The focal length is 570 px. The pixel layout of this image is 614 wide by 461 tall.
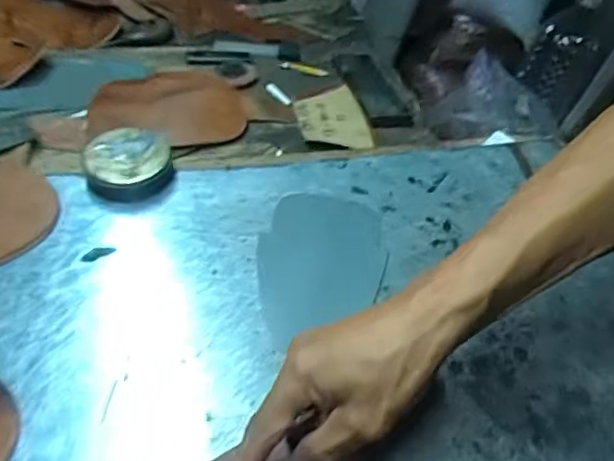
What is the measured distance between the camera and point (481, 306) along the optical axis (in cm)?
30.7

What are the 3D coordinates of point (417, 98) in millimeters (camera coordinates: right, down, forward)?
(383, -457, 1963)

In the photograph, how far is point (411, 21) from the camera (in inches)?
83.81

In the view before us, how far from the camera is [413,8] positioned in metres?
2.08

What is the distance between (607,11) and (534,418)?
1574 millimetres

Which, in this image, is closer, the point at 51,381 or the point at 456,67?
the point at 51,381

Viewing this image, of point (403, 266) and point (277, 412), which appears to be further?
point (403, 266)

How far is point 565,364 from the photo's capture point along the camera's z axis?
16.31 inches

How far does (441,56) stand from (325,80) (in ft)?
4.64

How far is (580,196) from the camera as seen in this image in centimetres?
31.8

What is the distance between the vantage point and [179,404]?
0.38 meters

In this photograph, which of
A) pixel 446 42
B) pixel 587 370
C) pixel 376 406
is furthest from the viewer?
pixel 446 42

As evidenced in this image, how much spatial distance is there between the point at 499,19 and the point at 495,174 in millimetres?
1580

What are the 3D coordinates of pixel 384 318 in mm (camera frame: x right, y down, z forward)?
(44, 50, 320)

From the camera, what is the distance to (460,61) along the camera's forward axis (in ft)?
6.43

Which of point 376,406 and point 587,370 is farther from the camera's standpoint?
point 587,370

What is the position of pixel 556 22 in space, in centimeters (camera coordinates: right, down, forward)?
(74.5, -62.1, 169.4)

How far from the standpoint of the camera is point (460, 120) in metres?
1.76

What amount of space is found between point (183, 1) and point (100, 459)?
2.180 ft

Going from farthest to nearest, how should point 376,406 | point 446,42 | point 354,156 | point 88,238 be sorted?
point 446,42 > point 354,156 > point 88,238 > point 376,406

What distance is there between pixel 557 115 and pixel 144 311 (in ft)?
5.28

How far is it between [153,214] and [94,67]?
297 millimetres

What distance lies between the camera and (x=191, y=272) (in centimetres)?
45.2
